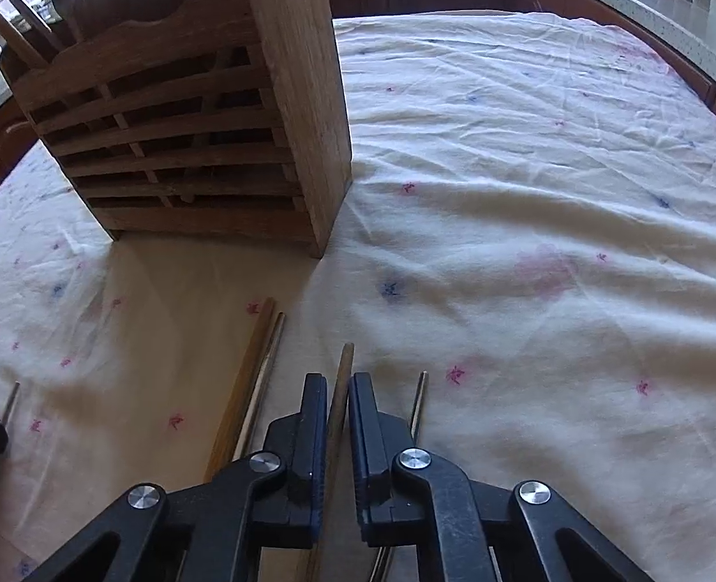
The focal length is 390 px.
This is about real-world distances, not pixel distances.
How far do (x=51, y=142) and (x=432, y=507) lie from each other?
218 mm

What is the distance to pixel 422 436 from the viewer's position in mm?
120

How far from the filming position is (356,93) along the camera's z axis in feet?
0.855

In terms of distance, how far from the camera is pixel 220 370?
14.2 cm

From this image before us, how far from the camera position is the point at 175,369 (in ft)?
0.473

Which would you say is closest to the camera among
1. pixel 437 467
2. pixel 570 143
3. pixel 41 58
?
pixel 437 467

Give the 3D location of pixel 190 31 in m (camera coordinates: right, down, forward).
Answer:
(-0.050, -0.080, 0.093)

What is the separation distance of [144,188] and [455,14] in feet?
1.352

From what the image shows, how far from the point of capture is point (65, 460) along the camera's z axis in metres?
0.121

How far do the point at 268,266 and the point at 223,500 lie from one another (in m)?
0.120

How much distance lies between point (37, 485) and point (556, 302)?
233 mm

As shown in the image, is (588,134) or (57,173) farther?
(57,173)

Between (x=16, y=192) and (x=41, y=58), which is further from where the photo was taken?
(x=16, y=192)

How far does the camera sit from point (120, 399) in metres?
0.138

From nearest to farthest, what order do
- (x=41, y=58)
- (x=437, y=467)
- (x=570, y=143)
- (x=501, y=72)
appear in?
(x=437, y=467)
(x=41, y=58)
(x=570, y=143)
(x=501, y=72)

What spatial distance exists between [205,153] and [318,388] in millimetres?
96

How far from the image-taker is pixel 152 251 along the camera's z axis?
0.188 m

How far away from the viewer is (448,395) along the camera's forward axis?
12.7 cm

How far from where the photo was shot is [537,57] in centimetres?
28.0

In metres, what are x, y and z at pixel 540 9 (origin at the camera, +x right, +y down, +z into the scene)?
(0.426, -0.629, 0.649)

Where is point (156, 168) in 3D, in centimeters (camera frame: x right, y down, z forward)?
(-8.5, -5.2, 14.6)

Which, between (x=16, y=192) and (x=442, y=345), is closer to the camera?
(x=442, y=345)

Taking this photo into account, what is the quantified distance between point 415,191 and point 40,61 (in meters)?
0.197
